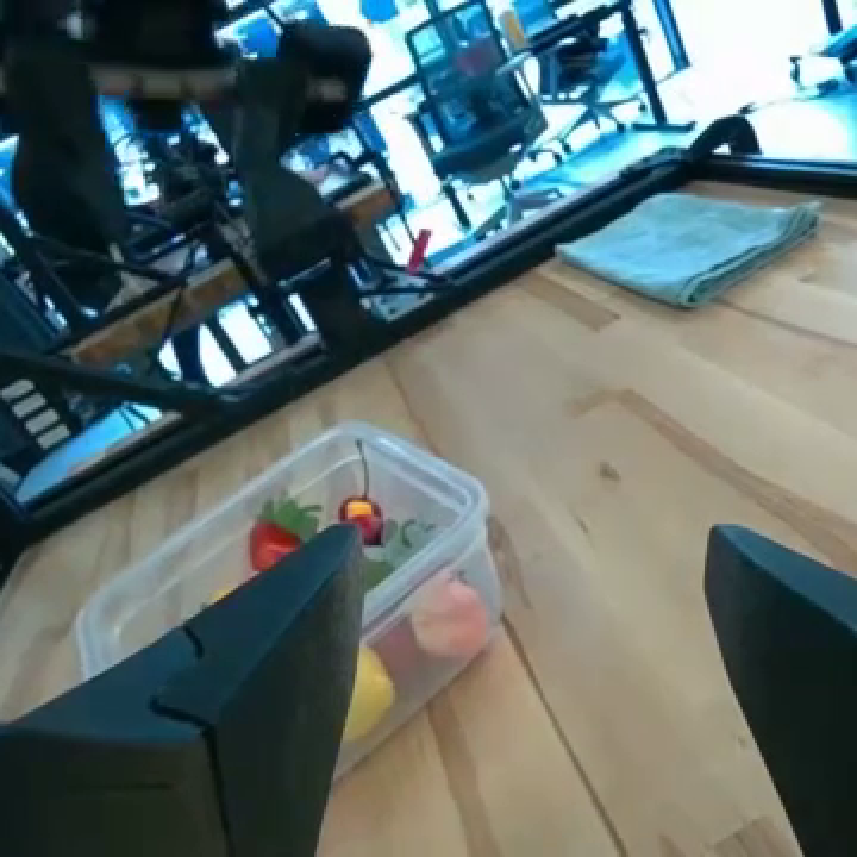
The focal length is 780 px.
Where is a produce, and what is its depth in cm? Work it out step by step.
Pixel: (372, 701)
Edge pixels: (365, 733), (380, 658)
Apparent size = sqrt((380 - 365)**2 + (733 - 658)**2) = 76 px
Physical size ~ 3.0 cm
Distance from the camera = focal length * physical size / apparent size = 780 * 3.0 / 76 = 30.8 cm
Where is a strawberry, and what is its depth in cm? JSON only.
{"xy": [286, 524], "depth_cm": 38.8}
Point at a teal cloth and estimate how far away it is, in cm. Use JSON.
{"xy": [689, 241], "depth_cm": 60.1}
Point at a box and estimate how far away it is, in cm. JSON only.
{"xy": [429, 570], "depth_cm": 28.1}
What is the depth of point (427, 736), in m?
0.306
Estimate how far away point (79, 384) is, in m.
0.689
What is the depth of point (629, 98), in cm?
369.5
